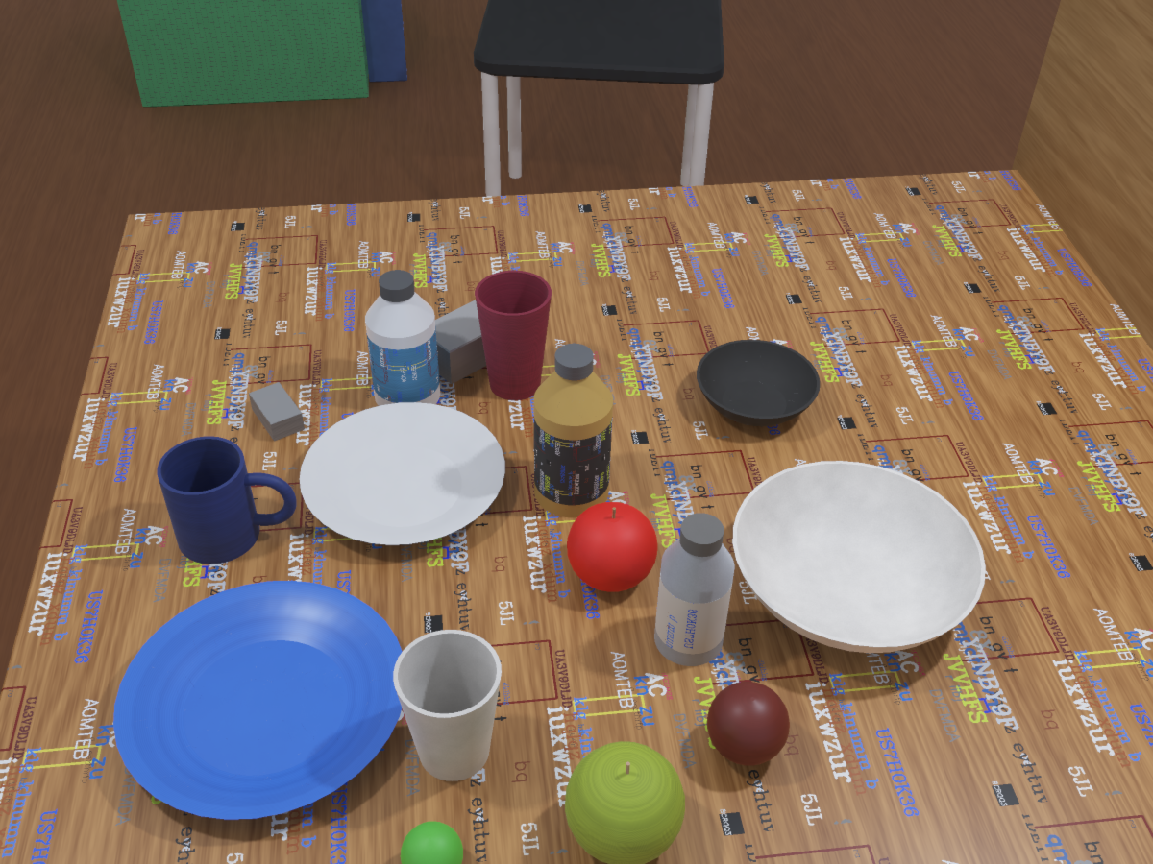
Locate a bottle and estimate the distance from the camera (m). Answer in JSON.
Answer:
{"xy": [694, 592], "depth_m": 0.862}

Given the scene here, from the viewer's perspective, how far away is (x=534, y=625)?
3.101 feet

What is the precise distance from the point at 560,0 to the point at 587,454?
156.8cm

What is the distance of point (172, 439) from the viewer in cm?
109.3

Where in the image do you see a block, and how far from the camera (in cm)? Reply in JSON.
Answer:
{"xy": [277, 411], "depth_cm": 109.2}

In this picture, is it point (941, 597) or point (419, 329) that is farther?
point (419, 329)

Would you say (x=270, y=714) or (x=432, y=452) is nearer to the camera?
(x=270, y=714)

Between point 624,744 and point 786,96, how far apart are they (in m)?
2.50

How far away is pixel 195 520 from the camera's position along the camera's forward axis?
3.121 feet

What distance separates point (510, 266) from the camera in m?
1.30

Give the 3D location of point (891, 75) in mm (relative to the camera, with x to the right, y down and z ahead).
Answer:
(799, -907, 3118)

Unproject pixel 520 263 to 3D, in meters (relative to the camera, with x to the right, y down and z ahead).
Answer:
(-0.060, -0.179, 1.304)

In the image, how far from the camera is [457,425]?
1.09 metres

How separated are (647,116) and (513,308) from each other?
192.8 cm

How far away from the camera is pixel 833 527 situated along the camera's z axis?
3.324 ft

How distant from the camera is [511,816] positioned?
0.82m

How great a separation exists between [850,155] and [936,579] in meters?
2.03

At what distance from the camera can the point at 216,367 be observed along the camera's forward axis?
1168mm

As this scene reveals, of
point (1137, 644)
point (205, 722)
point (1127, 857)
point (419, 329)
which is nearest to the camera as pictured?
point (1127, 857)
